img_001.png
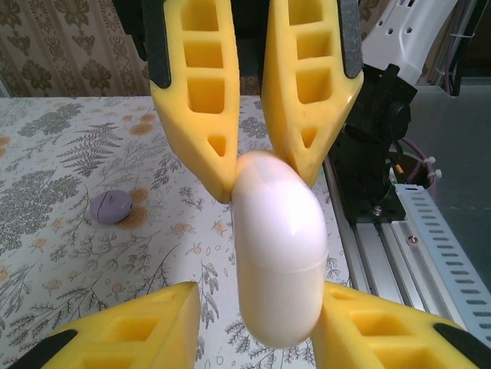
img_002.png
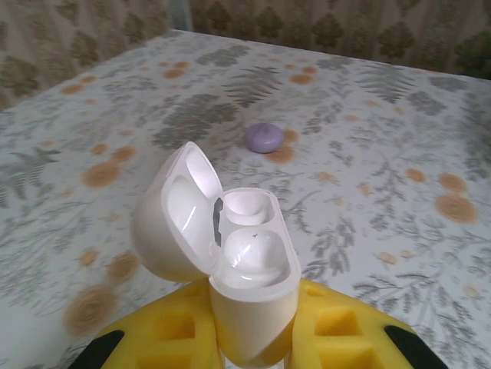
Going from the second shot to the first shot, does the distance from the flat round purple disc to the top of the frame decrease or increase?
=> Increase.
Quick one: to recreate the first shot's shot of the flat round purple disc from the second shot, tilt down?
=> No.
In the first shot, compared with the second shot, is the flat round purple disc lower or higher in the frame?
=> Lower.
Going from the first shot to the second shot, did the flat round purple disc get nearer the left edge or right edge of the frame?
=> Right edge.
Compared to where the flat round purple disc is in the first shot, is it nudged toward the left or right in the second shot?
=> Right.
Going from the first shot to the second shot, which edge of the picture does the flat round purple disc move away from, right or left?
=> Left.
